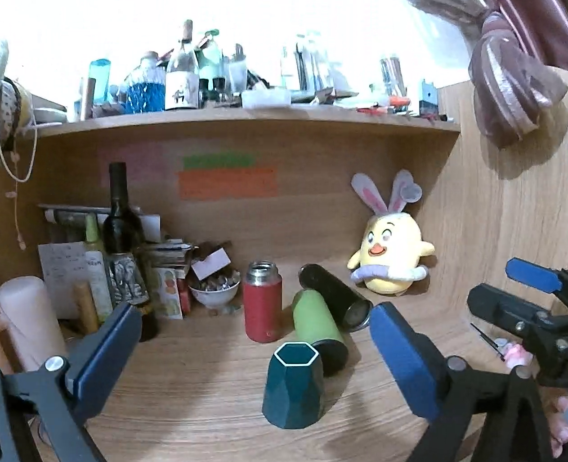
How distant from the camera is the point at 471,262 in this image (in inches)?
17.47

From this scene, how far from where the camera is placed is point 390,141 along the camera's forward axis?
64.3 cm

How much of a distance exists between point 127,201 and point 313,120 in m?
0.307

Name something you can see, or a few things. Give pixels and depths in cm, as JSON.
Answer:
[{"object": "wooden desktop", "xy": [211, 444], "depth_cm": 22.5}, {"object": "dark wine bottle", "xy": [121, 241], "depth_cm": 36.0}, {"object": "black cap", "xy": [335, 358], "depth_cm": 33.8}, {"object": "black cylindrical flask", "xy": [334, 296], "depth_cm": 48.2}]

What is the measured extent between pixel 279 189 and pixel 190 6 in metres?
0.514

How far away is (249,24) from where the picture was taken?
1.697 feet

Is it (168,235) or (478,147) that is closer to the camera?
(478,147)

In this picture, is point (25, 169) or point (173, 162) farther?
point (173, 162)

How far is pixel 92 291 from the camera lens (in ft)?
1.260

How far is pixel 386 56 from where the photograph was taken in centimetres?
52.6

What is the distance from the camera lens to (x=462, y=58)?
17.58 inches

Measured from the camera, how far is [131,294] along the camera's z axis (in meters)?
0.374

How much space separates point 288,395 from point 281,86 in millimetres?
542

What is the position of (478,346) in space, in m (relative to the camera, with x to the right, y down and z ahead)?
(0.343, 0.197, 0.360)

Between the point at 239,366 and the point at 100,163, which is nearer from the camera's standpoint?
the point at 239,366

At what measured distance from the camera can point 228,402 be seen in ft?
0.963

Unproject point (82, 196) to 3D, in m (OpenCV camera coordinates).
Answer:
(-0.446, -0.076, 0.489)

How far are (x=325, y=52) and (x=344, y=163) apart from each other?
263 millimetres
